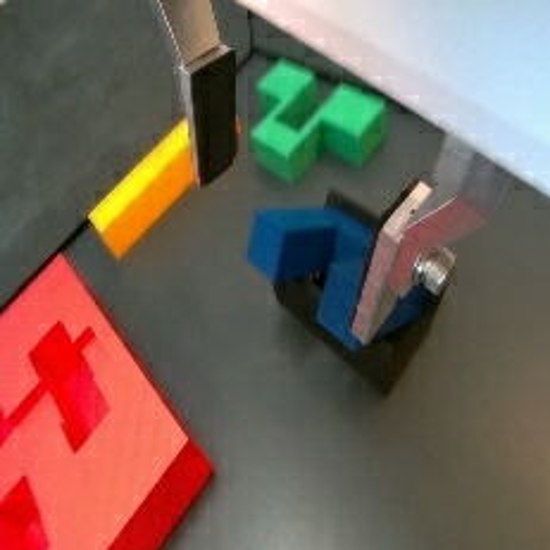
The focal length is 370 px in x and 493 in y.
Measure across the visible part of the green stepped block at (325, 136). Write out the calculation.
Physical size ≈ 12.5 cm
Opposite edges: (265, 113), (369, 153)
Apparent size = √((369 - 265)² + (153 - 113)²) = 111 px
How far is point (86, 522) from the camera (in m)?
0.242
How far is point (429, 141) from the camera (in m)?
0.386
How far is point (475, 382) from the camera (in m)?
0.269
